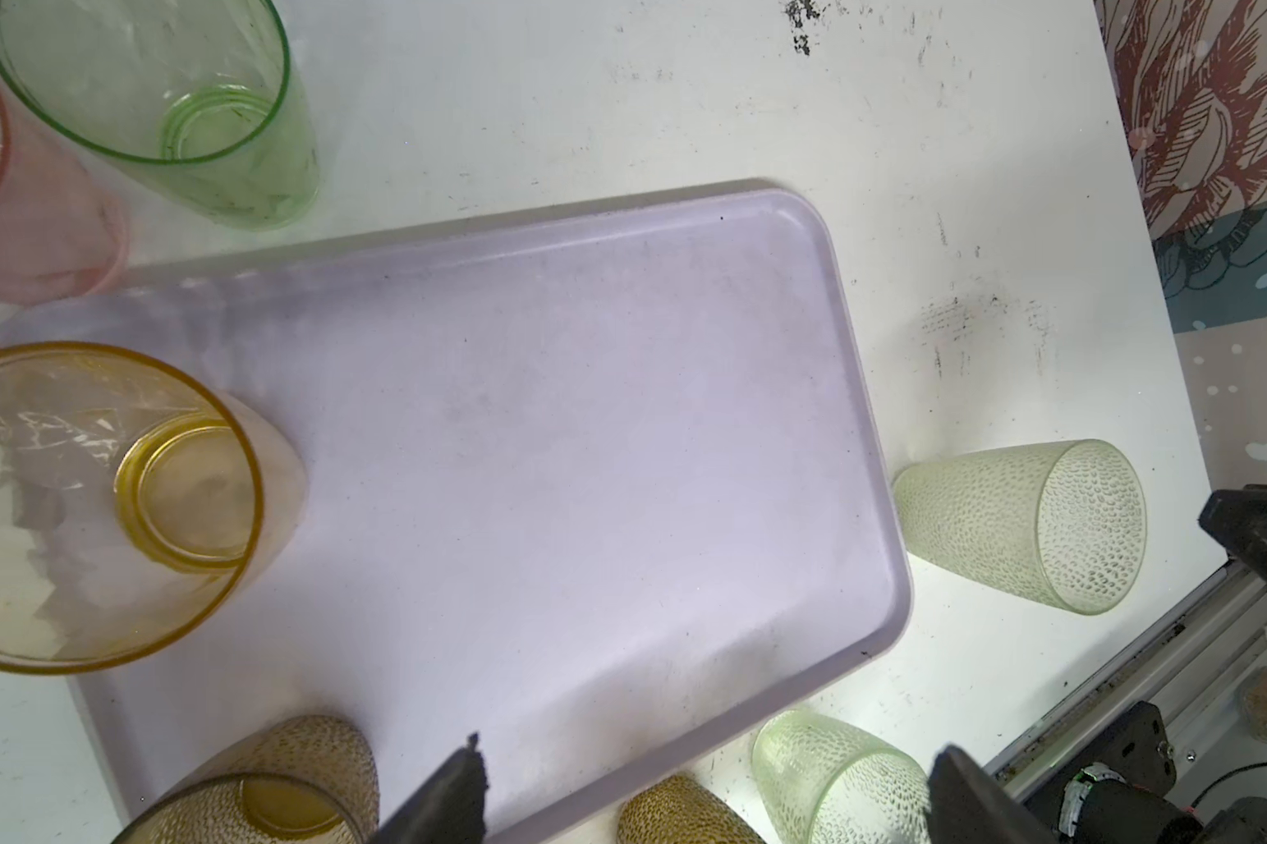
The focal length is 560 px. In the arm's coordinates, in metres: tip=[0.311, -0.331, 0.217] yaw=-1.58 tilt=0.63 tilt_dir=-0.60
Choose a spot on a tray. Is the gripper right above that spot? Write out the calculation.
Tray: pixel (595, 554)
Where the gripper would land: (548, 586)
Gap right in the image ≈ 0.024 m
Gap up in the image ≈ 0.014 m
Image right, in the arm's axes = (cos(yaw), sin(yaw)) = (cos(-1.58), sin(-1.58)) = (-0.009, -1.000)
Image up, in the arm's axes = (-sin(yaw), cos(yaw)) = (1.000, -0.009)
Move = gap right × image right + gap up × image up = 0.024 × (-0.009, -1.000) + 0.014 × (1.000, -0.009) = (0.014, -0.024) m
Goal = tip + move = (0.311, -0.331) + (0.014, -0.024) = (0.325, -0.355) m
Length of the move = √(0.014² + (-0.024)²) = 0.028 m
Lined up (within 0.02 m)? 0.028 ≥ 0.02, so no
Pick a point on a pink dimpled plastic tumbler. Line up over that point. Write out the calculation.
Pink dimpled plastic tumbler: pixel (53, 256)
Where the gripper would land: (548, 586)
Gap right in the image ≈ -0.172 m
Gap up in the image ≈ 0.123 m
Image right, in the arm's axes = (cos(yaw), sin(yaw)) = (cos(-1.58), sin(-1.58)) = (-0.009, -1.000)
Image up, in the arm's axes = (-sin(yaw), cos(yaw)) = (1.000, -0.009)
Move = gap right × image right + gap up × image up = -0.172 × (-0.009, -1.000) + 0.123 × (1.000, -0.009) = (0.125, 0.171) m
Goal = tip + move = (0.311, -0.331) + (0.125, 0.171) = (0.436, -0.160) m
Length of the move = √(0.125² + 0.171²) = 0.212 m
Lined up before moving (within 0.02 m)? 0.212 ≥ 0.02, so no
